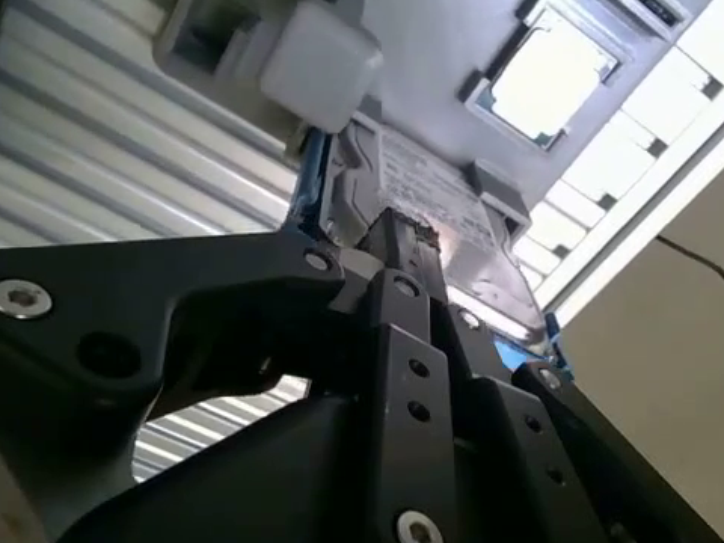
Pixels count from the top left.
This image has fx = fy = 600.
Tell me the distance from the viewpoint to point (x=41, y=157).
35.0 centimeters.
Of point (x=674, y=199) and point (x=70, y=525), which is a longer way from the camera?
Point (x=674, y=199).
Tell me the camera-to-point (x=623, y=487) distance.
9.5 centimeters.
